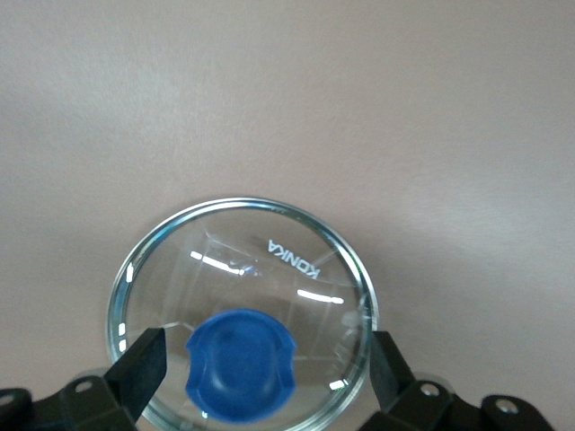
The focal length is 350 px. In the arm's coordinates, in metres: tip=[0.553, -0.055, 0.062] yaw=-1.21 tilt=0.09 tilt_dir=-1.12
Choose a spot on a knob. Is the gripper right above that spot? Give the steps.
Knob: pixel (242, 364)
Going straight down, the gripper lands at: (267, 336)
Error right in the image ≈ -0.014 m
Error up in the image ≈ -0.014 m
Image right, in the arm's axes = (cos(yaw), sin(yaw)) = (cos(-1.21), sin(-1.21)) = (0.353, -0.936)
Image up, in the arm's axes = (-sin(yaw), cos(yaw)) = (0.936, 0.353)
Move = error right · image right + error up · image up = -0.014 · (0.353, -0.936) + (-0.014) · (0.936, 0.353) = (-0.018, 0.008) m
Target = tip + move = (0.553, -0.055) + (-0.018, 0.008) = (0.535, -0.047) m
Length of the move = √((-0.018)² + 0.008²) = 0.01970 m
Lined up (within 0.02 m)? 0.01970 < 0.02, so yes
